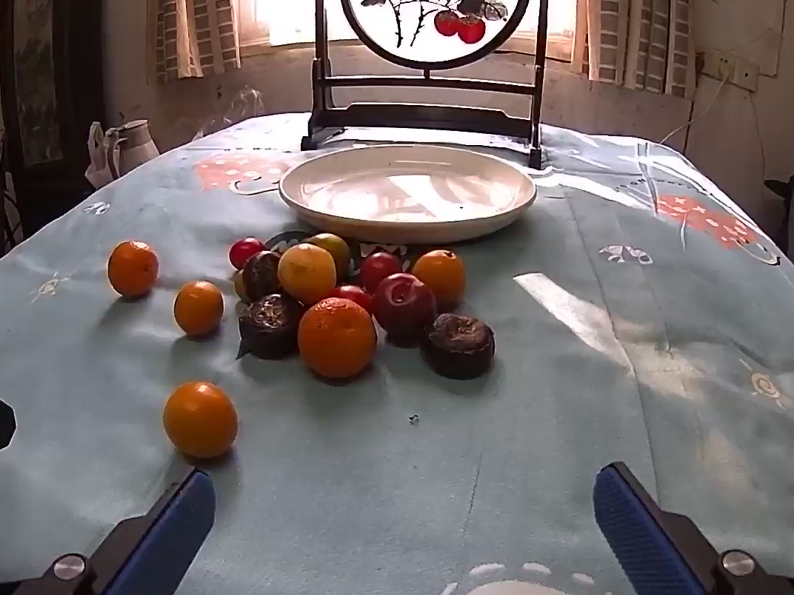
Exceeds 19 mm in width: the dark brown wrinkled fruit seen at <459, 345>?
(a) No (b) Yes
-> (b)
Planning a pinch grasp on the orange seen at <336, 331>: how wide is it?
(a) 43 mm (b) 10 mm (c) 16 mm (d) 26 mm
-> (a)
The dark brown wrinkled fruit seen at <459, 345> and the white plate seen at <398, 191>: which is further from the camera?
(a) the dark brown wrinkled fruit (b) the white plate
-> (b)
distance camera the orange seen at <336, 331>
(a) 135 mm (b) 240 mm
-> (b)
